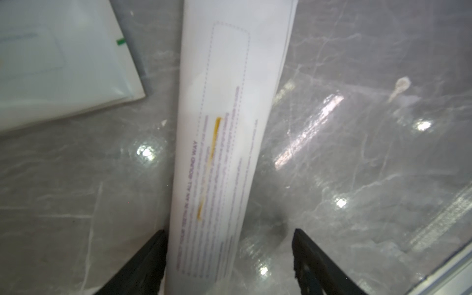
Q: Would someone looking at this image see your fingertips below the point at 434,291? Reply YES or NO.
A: NO
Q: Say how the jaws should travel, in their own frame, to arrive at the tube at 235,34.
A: right 0.2 cm; up 9.6 cm; forward 2.2 cm
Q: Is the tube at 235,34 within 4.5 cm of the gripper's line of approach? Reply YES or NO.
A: NO
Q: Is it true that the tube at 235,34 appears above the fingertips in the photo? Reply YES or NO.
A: YES
